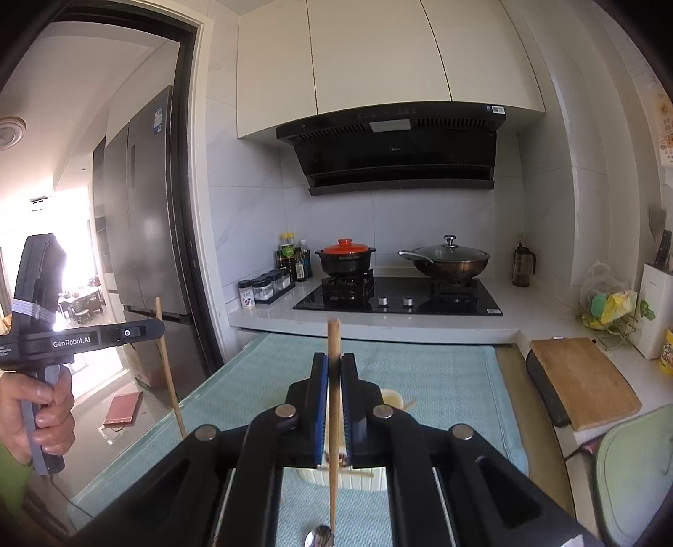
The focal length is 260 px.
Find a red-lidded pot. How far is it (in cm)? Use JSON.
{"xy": [345, 257], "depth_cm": 98.7}
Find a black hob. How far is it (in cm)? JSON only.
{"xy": [400, 299], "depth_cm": 93.4}
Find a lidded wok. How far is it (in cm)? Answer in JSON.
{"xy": [446, 261], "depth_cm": 80.3}
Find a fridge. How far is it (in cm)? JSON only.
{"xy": [143, 211], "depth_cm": 91.8}
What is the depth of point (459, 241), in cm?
112.7
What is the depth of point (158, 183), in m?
0.83
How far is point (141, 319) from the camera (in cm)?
118.4
